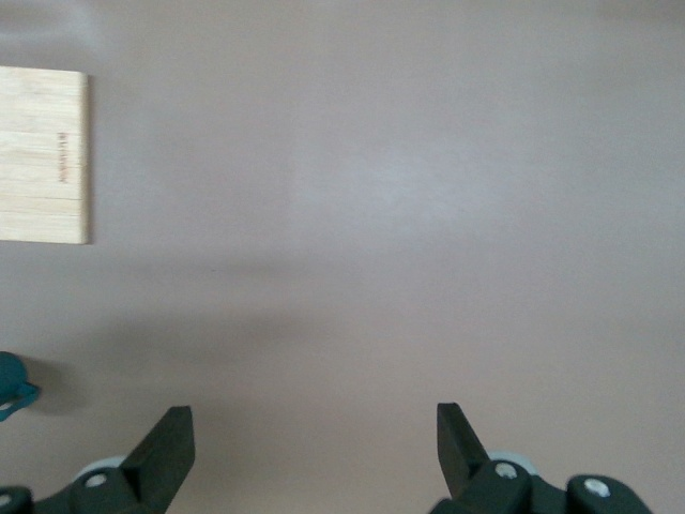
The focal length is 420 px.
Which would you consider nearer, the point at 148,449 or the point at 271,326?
the point at 148,449

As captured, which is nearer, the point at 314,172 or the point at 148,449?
the point at 148,449

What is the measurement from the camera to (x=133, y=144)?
591 mm

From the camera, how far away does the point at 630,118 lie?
60.7cm

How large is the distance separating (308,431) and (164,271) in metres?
0.326

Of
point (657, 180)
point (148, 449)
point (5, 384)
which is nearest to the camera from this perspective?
point (148, 449)

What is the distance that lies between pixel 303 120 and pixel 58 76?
0.340 metres

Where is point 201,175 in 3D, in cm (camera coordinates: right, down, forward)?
(-20.8, -12.1, 59.8)

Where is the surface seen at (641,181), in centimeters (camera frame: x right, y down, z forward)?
(44.6, -11.6, 61.7)

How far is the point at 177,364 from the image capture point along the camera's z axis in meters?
0.622

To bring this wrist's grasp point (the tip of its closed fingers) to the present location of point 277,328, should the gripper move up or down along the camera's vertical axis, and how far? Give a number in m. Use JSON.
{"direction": "down", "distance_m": 0.044}

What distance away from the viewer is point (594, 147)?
610mm

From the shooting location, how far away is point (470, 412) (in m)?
0.643

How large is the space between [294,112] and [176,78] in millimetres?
175

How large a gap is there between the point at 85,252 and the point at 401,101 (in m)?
0.512

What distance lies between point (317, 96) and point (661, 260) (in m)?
0.577

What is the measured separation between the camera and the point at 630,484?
66.1 cm

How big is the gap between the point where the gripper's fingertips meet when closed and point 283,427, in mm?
520

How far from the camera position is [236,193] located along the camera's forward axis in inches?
23.69

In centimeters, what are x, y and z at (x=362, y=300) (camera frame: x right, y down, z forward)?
(2.6, 6.2, 62.1)

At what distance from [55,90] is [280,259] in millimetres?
388

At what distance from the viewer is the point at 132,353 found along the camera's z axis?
0.619 meters

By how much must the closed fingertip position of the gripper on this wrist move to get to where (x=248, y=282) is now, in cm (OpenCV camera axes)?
(-13.2, -2.5, 45.0)

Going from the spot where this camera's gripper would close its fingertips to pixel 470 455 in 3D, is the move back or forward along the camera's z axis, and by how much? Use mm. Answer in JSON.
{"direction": "back", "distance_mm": 49}

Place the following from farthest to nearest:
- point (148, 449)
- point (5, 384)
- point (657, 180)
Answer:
point (657, 180), point (5, 384), point (148, 449)

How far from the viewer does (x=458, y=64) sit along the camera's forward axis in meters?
0.593
